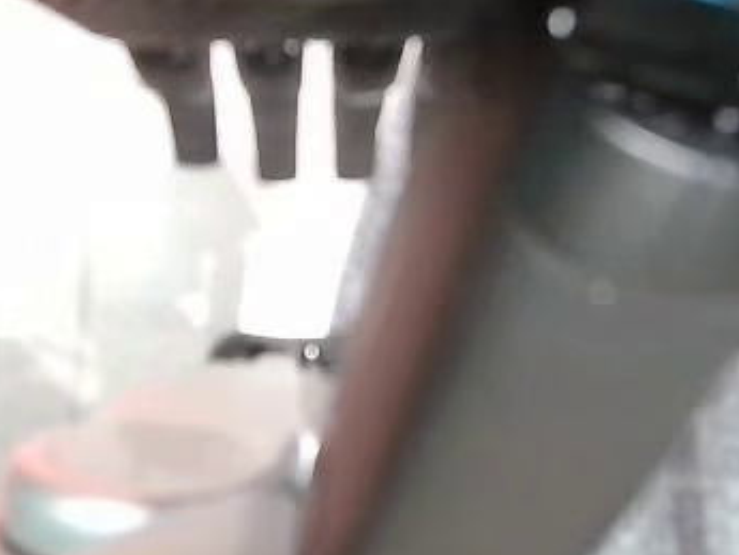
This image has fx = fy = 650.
depth of pixel (262, 9)
Give it in mm. A rough figure will do.
Answer: 61 mm
How far is pixel (705, 489) from me, looking through this camera (mm)? A rough figure will do.
Answer: 516 mm
Depth estimate for pixel (290, 82), please. Give it in mm. A rough figure will do.
Answer: 139 mm
What's the depth of pixel (245, 523) in this frame (mm)? A rough figure will do.
Answer: 147 mm
